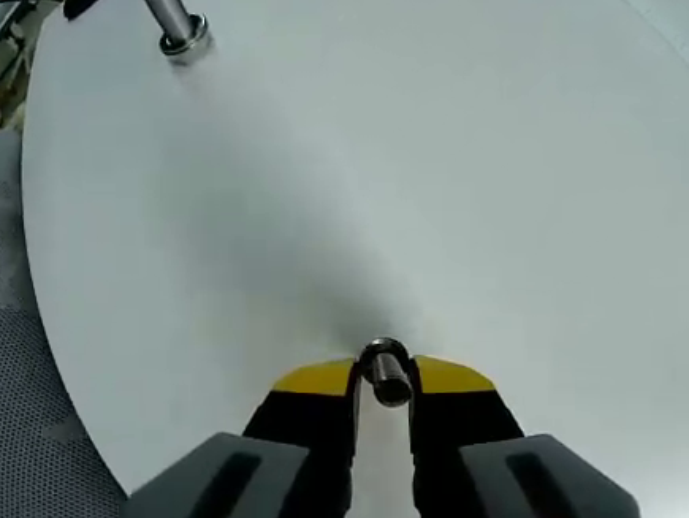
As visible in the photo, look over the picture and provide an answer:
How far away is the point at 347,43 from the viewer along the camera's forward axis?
0.554ft

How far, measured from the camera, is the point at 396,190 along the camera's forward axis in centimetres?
15.2

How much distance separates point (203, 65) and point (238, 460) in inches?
8.42

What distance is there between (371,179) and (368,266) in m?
0.041

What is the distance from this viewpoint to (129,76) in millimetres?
184

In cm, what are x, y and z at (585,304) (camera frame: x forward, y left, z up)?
(13.4, -11.8, -2.7)

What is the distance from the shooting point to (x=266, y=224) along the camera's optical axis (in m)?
0.155

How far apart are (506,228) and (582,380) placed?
0.090 meters

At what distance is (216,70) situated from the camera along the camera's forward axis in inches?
6.87

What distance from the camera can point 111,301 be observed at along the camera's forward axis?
6.17 inches

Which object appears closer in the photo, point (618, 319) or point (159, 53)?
point (618, 319)

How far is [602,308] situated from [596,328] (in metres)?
0.011

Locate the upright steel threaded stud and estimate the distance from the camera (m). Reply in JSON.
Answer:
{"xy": [392, 384], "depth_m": 0.098}

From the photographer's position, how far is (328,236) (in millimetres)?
151

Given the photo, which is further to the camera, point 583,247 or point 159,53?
point 159,53

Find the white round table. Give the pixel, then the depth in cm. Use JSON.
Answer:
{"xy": [475, 122], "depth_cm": 15.4}

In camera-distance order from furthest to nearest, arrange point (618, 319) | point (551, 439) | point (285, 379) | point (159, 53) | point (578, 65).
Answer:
point (159, 53), point (578, 65), point (618, 319), point (285, 379), point (551, 439)

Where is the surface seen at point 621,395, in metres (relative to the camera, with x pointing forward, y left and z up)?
(0.124, -0.145, -0.082)

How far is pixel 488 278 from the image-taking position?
0.142 m
